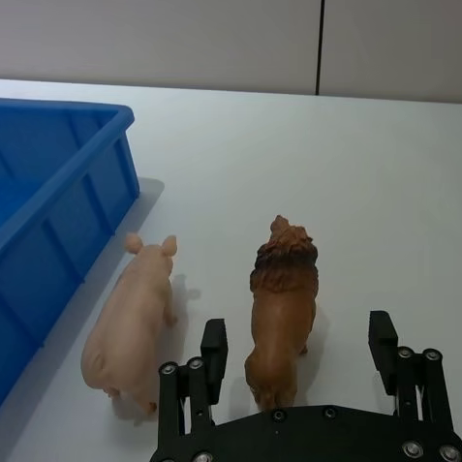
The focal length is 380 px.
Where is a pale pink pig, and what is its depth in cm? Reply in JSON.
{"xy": [119, 364], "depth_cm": 16.0}
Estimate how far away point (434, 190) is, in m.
0.338
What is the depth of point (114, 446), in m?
0.176
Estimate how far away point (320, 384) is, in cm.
20.2
